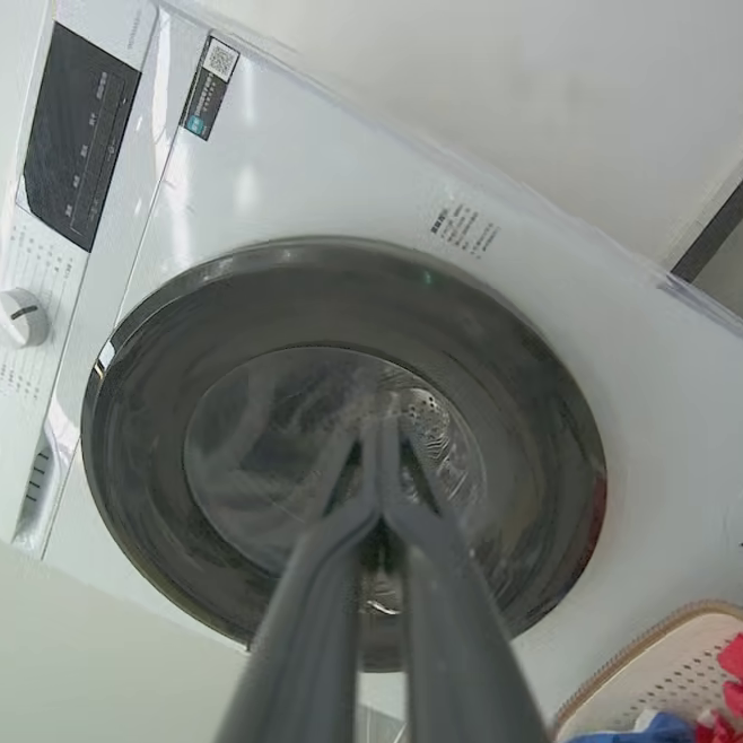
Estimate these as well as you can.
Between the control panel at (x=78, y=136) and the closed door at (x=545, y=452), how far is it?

They're about 452 mm apart.

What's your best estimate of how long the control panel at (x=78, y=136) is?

Probably 148 mm.

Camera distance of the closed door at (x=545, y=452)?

The depth is 467 mm.

